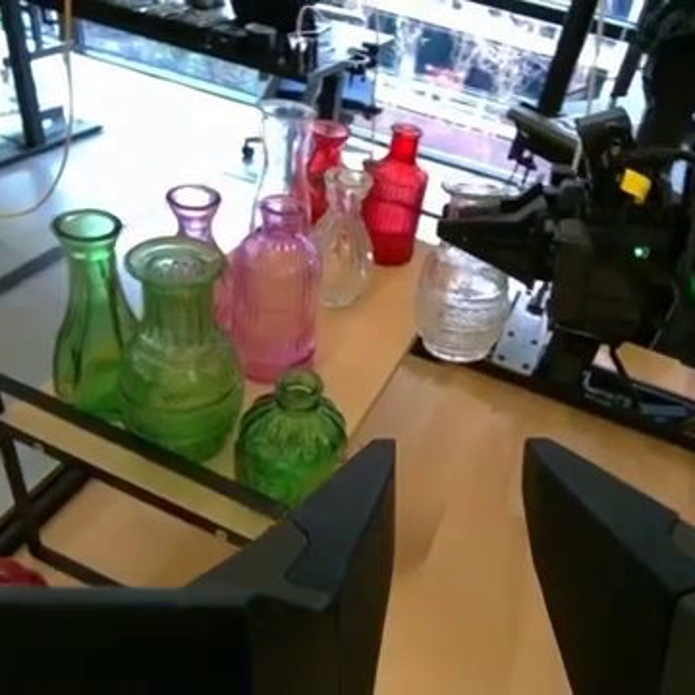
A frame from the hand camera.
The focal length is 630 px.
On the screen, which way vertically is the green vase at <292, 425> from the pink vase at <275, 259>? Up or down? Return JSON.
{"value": "down"}
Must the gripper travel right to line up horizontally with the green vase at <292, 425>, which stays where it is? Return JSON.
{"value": false}
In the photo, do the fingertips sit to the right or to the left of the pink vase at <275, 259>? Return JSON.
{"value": "right"}
